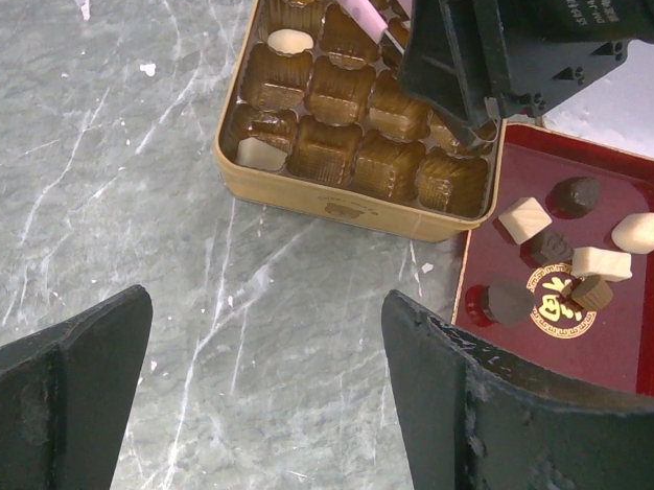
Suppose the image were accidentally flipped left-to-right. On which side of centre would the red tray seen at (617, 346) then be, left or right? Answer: left
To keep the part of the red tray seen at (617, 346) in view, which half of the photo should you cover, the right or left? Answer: left
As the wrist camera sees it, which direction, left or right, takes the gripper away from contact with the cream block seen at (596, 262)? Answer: left
